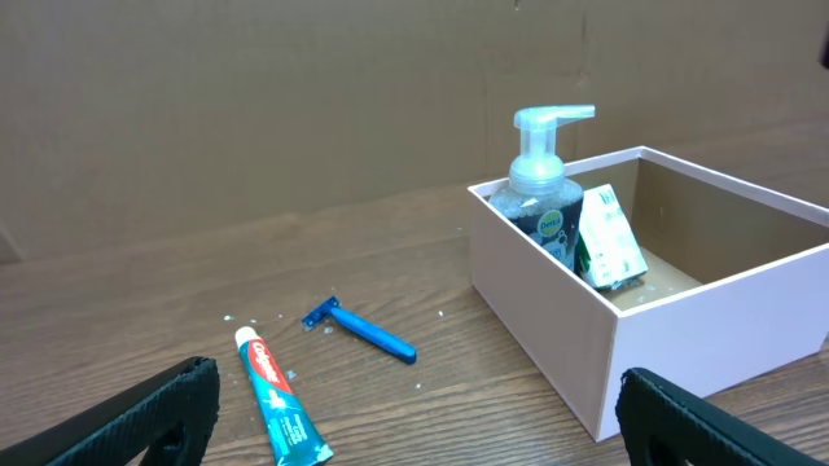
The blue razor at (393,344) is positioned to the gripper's left.
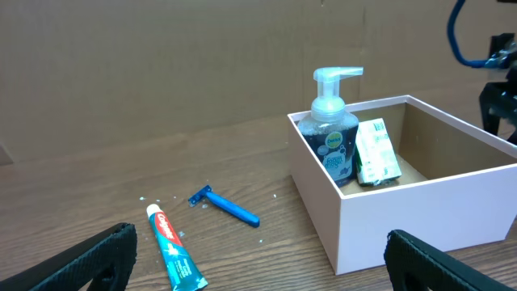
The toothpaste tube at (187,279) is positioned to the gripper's left.
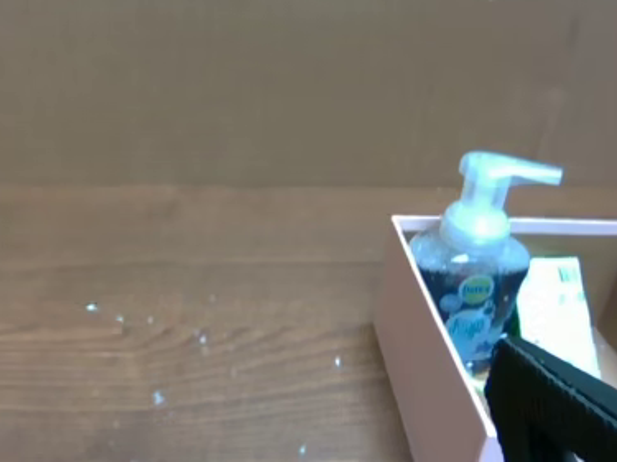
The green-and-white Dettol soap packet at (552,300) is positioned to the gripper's right.
